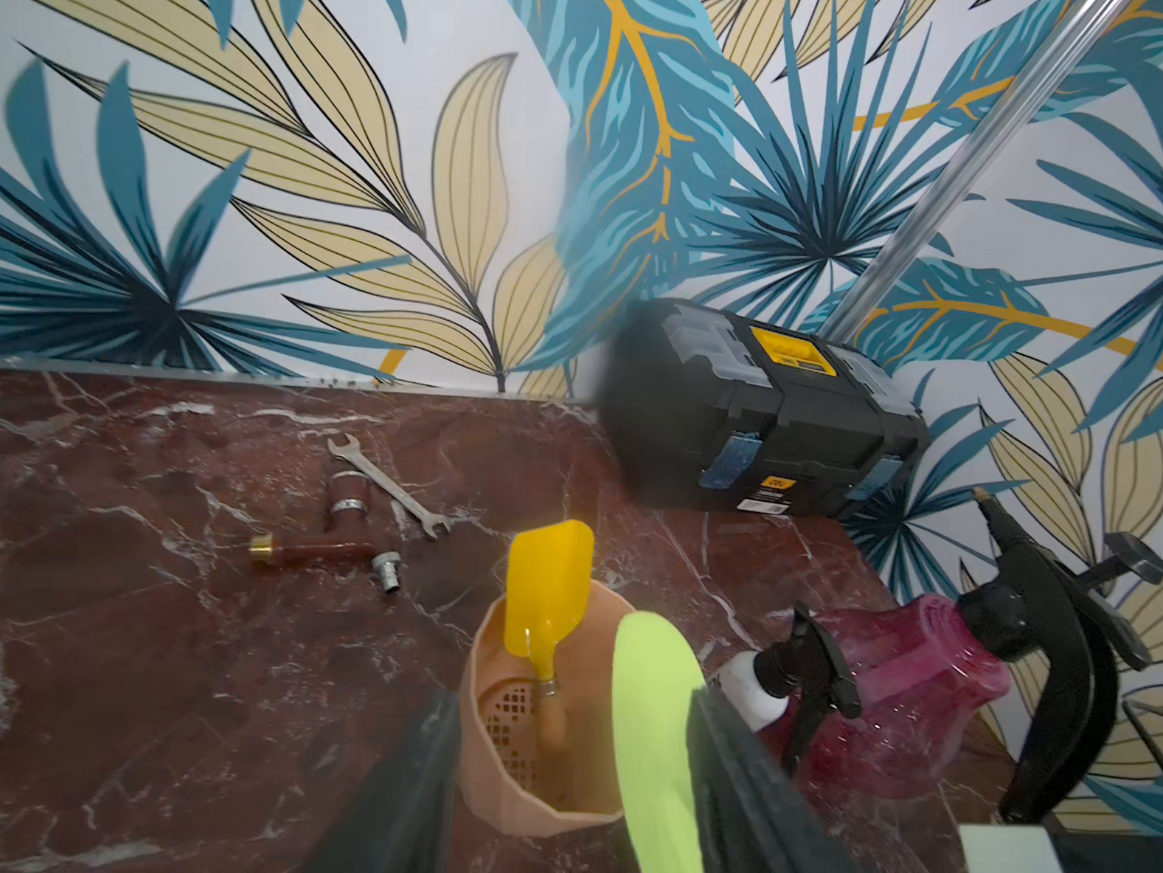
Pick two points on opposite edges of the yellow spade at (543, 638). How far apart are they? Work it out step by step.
True size ≈ 13.0 cm
Opposite edges: (536, 722), (553, 525)
Apparent size = √((553 − 536)² + (722 − 525)²) = 198 px
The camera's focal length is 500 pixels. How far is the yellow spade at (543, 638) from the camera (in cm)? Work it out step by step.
Distance from the camera = focal length × true size ÷ apparent size = 500 × 13.0 ÷ 198 = 32.8 cm
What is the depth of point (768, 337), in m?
0.653
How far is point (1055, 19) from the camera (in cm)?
59.2
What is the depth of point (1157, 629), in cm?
52.1
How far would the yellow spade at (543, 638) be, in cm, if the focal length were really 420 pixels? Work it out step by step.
Distance from the camera = focal length × true size ÷ apparent size = 420 × 13.0 ÷ 198 = 27.6 cm
